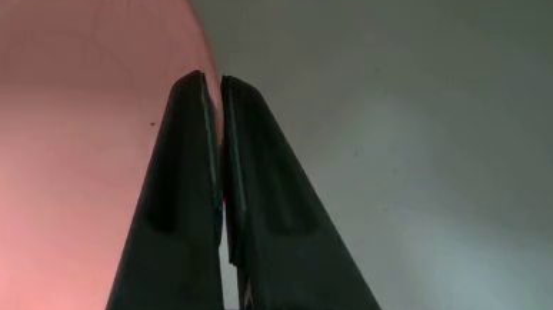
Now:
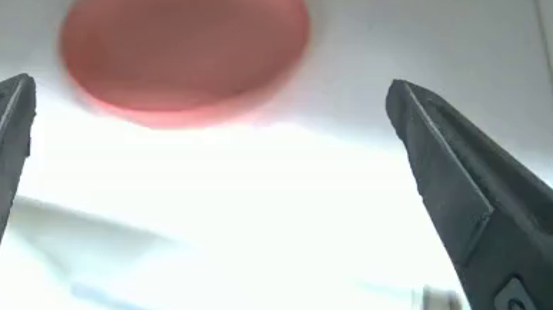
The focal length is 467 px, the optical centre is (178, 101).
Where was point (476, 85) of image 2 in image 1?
[513, 156]
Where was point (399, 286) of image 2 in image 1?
out of view
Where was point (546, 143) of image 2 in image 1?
out of view
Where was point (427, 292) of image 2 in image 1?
out of view
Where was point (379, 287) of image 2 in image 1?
out of view
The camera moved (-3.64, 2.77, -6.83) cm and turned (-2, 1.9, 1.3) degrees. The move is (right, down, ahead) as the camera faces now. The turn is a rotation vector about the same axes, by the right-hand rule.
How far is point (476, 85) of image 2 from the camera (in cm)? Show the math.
In image 1: (513, 156)
Lens distortion: small
With the camera's turn undone = (513, 156) rotated by (2, -1.9, -1.3) degrees = (490, 131)
Shift in y = 131 − 85 = 46 px
Pixels from centre = 131 − 101 = 30 px
Depth = (focal length × move down − pixels from centre × move ahead) ÷ shift = (467 × 2.77 − 30 × (-6.83)) ÷ 46 = (1293.59 − (-204.9)) ÷ 46 = 1498.49 ÷ 46 = 32.6 cm
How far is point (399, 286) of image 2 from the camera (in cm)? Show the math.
In image 1: out of view, so can't triangulate
Depth ≈ 25.1 cm
